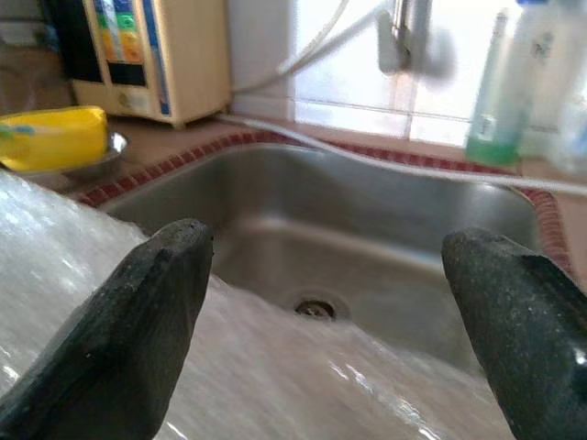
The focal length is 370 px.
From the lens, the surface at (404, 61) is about 0.488 meters away.
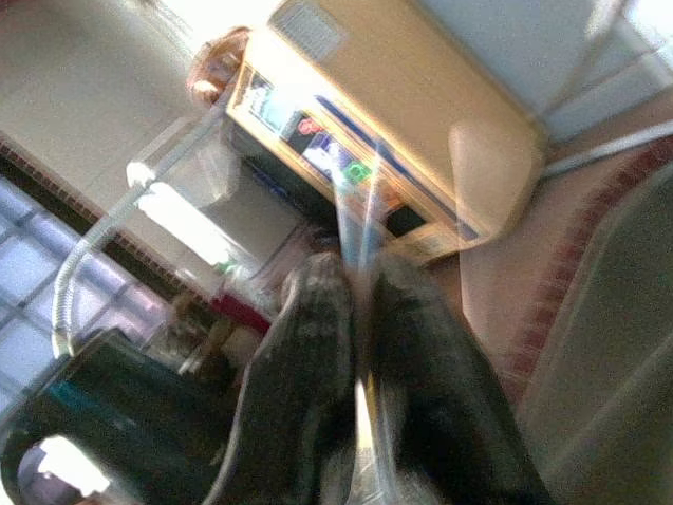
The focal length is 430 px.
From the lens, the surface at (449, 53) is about 0.417 meters away.
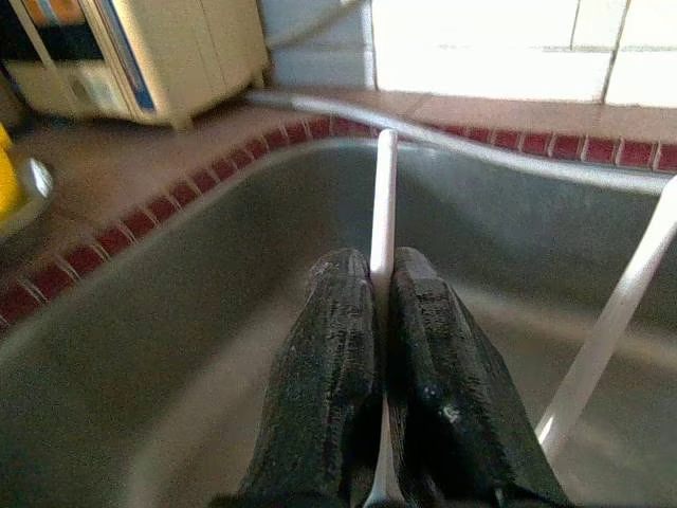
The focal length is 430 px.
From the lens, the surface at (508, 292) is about 0.338 meters away.
